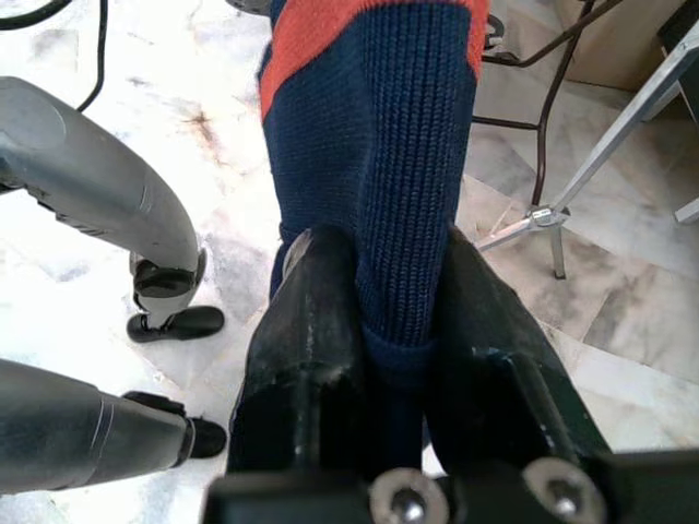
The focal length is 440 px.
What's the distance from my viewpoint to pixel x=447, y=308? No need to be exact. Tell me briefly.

6 centimetres, roughly.

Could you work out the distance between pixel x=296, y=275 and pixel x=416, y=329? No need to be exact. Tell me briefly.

Roughly 2 centimetres.

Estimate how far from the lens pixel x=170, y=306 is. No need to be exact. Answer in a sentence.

It's 65 centimetres away.

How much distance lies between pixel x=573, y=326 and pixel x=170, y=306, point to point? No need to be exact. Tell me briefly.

Around 90 centimetres.

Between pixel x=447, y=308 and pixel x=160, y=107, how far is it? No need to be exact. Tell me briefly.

Around 123 centimetres, point to point.

